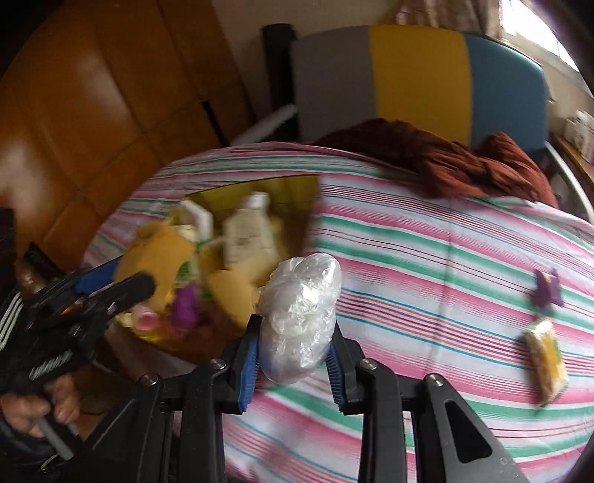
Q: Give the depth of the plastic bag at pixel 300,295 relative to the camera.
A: 9.7 centimeters or so.
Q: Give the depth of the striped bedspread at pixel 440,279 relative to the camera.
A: 22.4 centimeters or so.
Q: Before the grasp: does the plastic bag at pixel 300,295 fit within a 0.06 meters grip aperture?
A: yes
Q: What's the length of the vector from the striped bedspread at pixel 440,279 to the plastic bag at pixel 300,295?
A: Roughly 21.2 centimeters.
